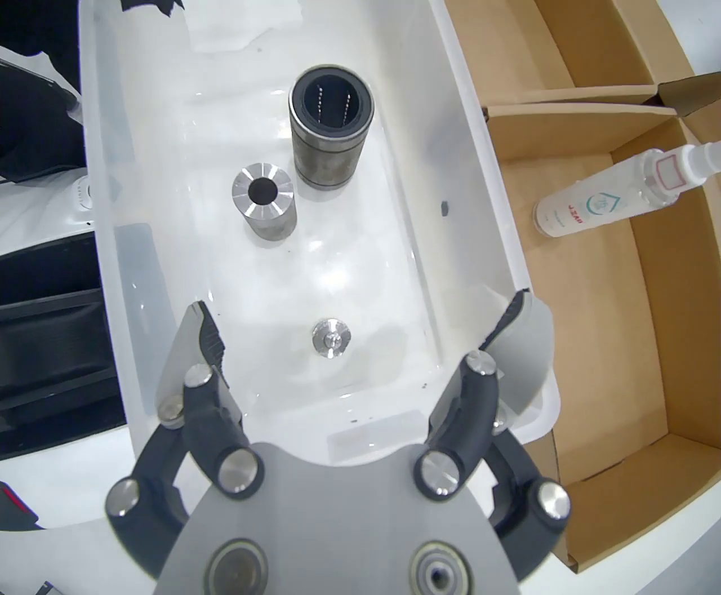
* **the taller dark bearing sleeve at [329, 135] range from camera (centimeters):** 15.7
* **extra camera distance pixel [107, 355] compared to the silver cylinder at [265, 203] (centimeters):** 29.6
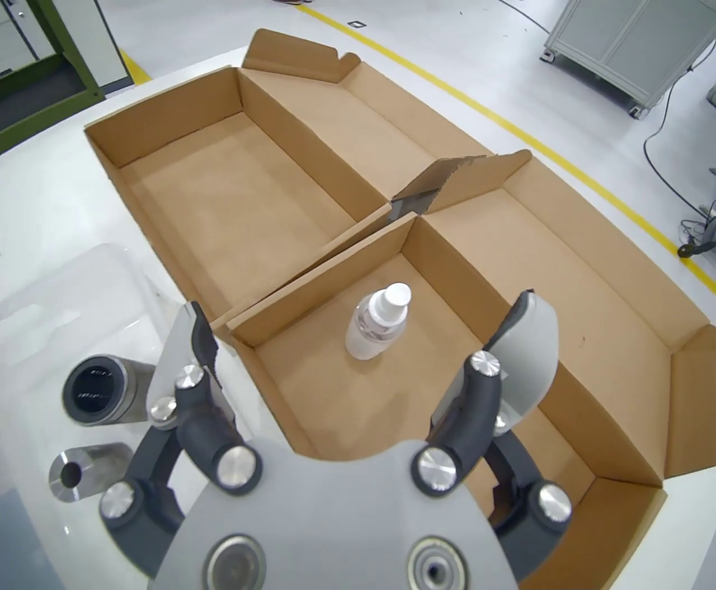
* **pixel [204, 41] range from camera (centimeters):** 172.2
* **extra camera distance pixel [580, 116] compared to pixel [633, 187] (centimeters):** 25.5
